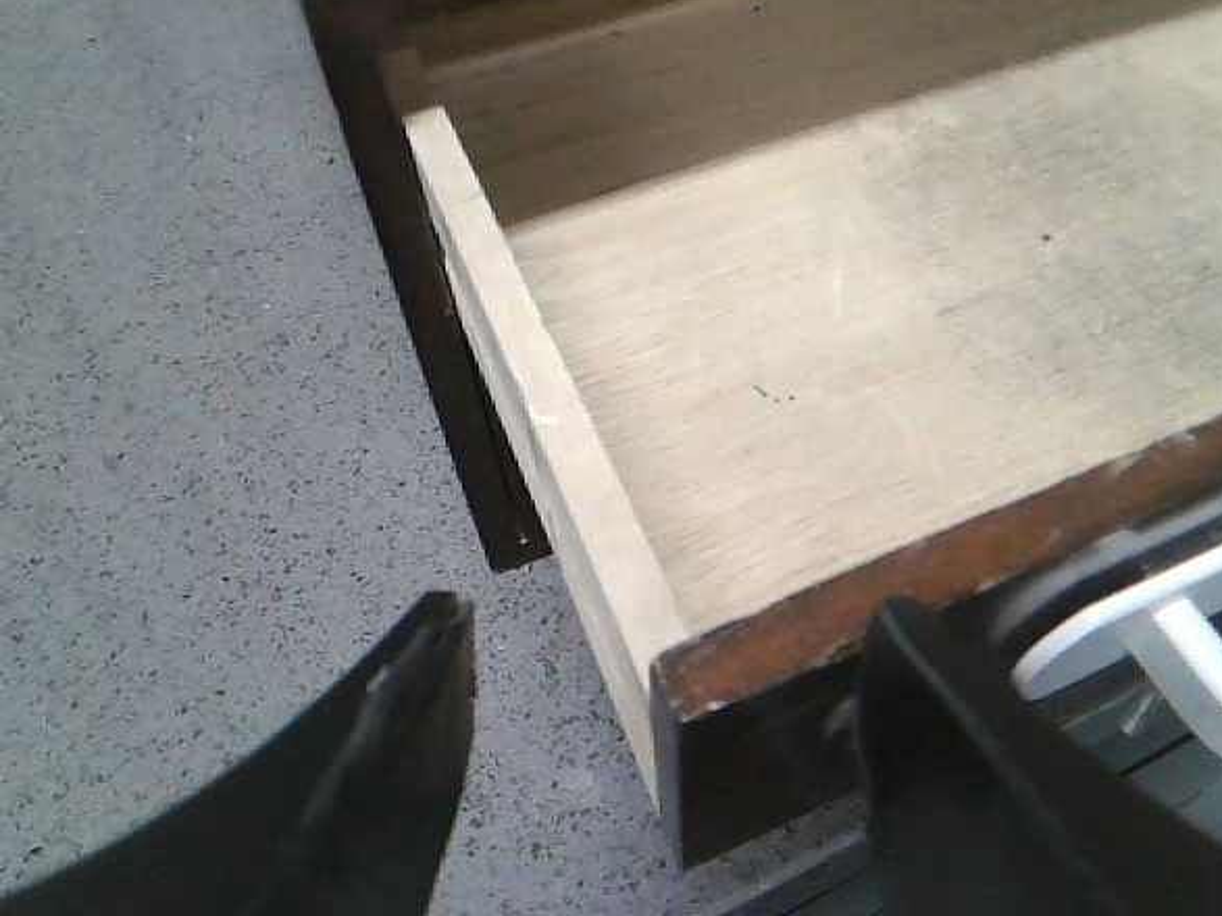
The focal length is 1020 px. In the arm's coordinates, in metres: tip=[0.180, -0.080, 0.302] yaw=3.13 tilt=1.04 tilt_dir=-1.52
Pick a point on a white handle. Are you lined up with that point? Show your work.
White handle: at (1187, 646)
Going straight down, the gripper lands at: (667, 696)
Gap right in the image ≈ 0.076 m
Gap up in the image ≈ 0.019 m
Image right, in the arm's axes = (cos(yaw), sin(yaw)) = (cos(3.13), sin(3.13)) = (-1.000, 0.012)
Image up, in the arm's axes = (-sin(yaw), cos(yaw)) = (-0.012, -1.000)
Move = gap right × image right + gap up × image up = 0.076 × (-1.000, 0.012) + 0.019 × (-0.012, -1.000) = (-0.076, -0.018) m
Target = tip + move = (0.180, -0.080) + (-0.076, -0.018) = (0.104, -0.098) m
Distance to move = √((-0.076)² + (-0.018)²) = 0.078 m
Lined up (within 0.02 m)? 0.078 ≥ 0.02, so no
